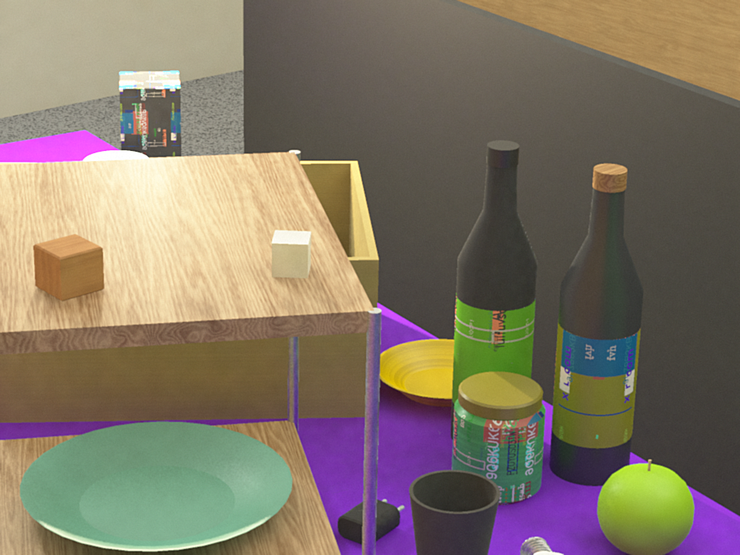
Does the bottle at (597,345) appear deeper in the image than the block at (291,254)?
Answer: Yes
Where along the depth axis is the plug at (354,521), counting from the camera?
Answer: 1.67 meters
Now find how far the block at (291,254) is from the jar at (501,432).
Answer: 0.34 meters
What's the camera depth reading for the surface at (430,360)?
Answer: 2.01 meters
